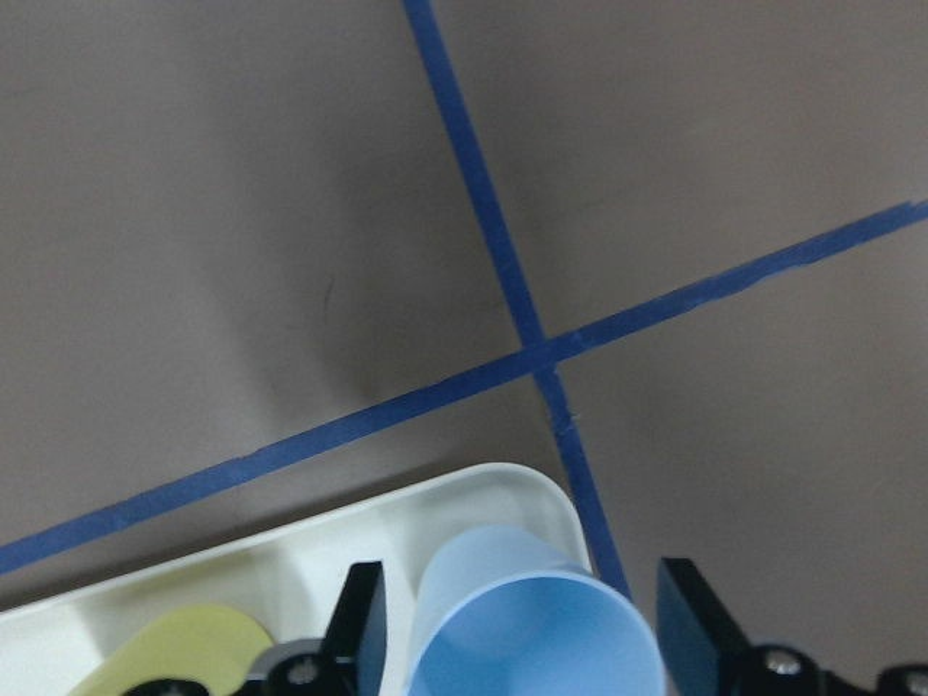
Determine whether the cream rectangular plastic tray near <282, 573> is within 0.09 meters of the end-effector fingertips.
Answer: No.
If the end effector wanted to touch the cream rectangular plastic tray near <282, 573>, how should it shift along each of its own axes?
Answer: Left: 0.085 meters; down: 0.040 meters; forward: 0.095 meters.
